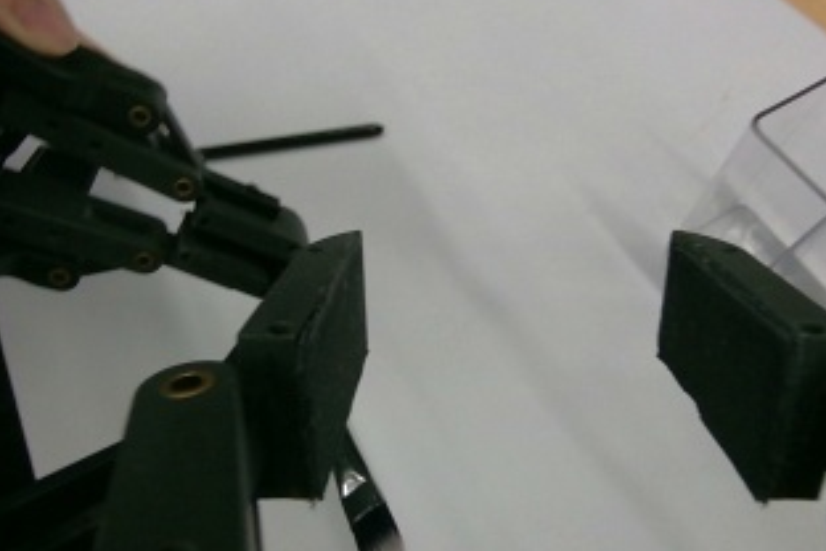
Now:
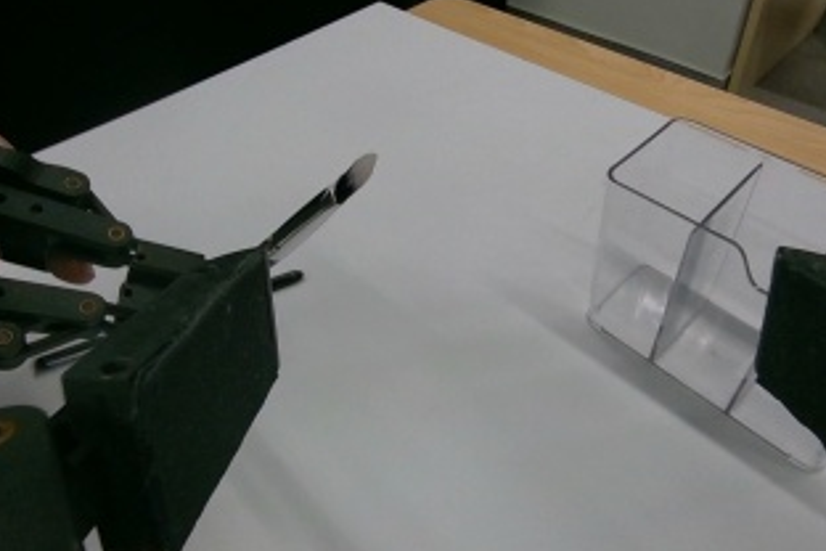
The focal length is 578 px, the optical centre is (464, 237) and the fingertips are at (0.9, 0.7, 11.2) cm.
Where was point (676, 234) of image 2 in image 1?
[808, 208]
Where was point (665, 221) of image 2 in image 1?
[802, 192]
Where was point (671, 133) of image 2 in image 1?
out of view
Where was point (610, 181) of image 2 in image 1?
[752, 130]
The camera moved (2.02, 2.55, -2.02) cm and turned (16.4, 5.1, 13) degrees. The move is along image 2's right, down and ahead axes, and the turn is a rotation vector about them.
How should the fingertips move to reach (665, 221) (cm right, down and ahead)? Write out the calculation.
Match in image 1: (802, 192)
Lens distortion: small
Without the rotation = (802, 192) rotated by (-16.4, -5.1, -13) degrees = (737, 289)
Shift in x = 737 - 665 = 72 px
Pixels from centre = 737 - 464 = 273 px
Depth = (focal length × move right - pixels from centre × move ahead) / shift = (578 × 2.02 - 273 × (-2.02)) / 72 = (1167.56 - (-551.46)) / 72 = 1719.02 / 72 = 23.9 cm
Right of the camera = (x - centre x) × depth / focal length = (665 - 464) × 23.9 / 578 = 8.3 cm
Down from the camera = (y - centre y) × depth / focal length = (221 - 237) × 23.9 / 578 = -0.7 cm
From the fingertips = (right, down, depth) - fingertips = (8.3, -0.7, 23.9) - (0.9, 0.7, 11.2) = (7.4, -1.4, 12.7) cm
Would the fingertips close on that exact spot? no
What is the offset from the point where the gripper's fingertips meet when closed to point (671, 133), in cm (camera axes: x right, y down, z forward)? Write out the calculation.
Match in image 1: out of view, so can't triangulate
Estimated depth ≈ 26.6 cm
Right of the camera = (x - centre x) × depth / focal length = (671 - 464) × 26.6 / 578 = 9.5 cm
Down from the camera = (y - centre y) × depth / focal length = (133 - 237) × 26.6 / 578 = -4.8 cm
From the fingertips = (right, down, depth) - fingertips = (9.5, -4.8, 26.6) - (0.9, 0.7, 11.2) = (8.6, -5.5, 15.4) cm
Would the fingertips close on that exact spot? no
